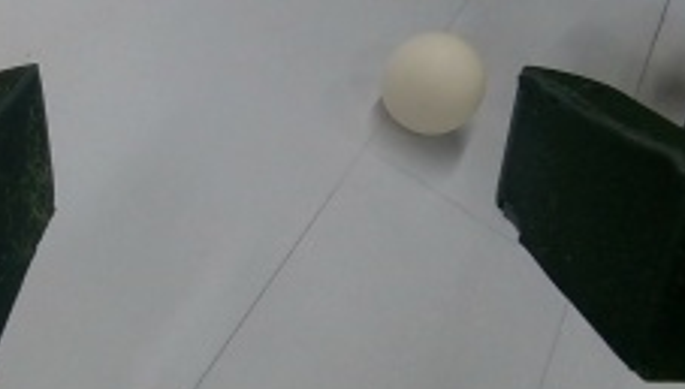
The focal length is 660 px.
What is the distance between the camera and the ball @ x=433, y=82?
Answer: 25.1 cm.
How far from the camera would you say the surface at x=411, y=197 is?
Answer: 25.9 cm.
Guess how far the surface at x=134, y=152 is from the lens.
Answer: 22.7 cm.
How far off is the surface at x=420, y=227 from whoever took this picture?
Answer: 25.2 cm.
